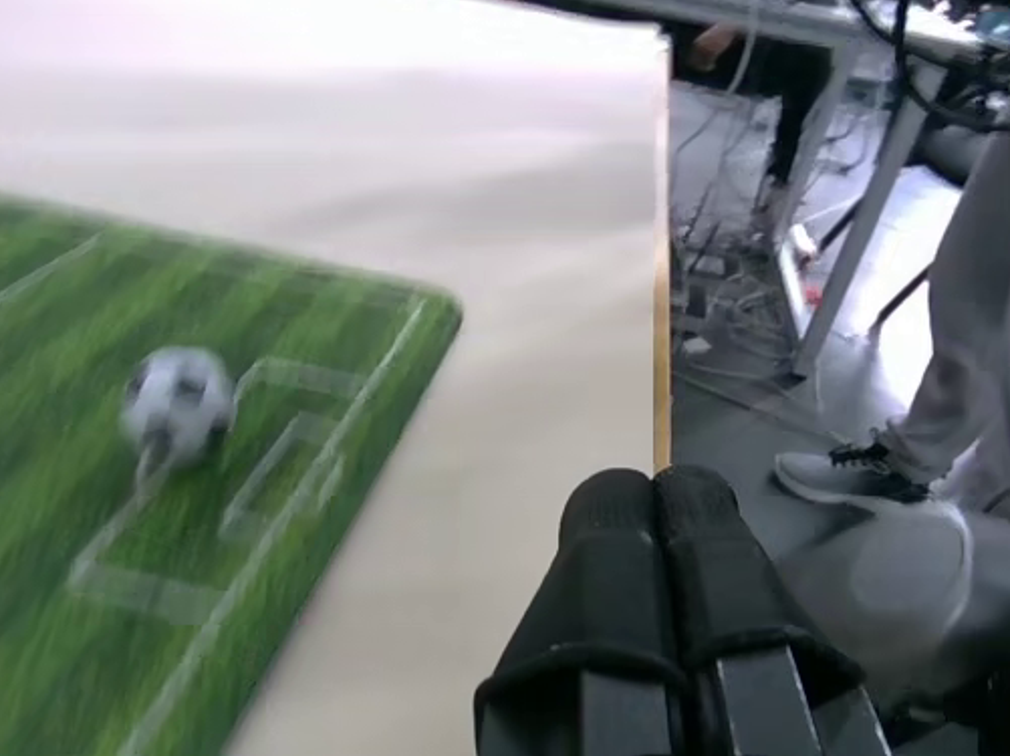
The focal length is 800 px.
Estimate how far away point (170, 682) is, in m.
0.141
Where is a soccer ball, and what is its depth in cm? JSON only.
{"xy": [178, 398], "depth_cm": 17.8}
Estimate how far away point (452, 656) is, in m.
0.156
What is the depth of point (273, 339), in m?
0.231
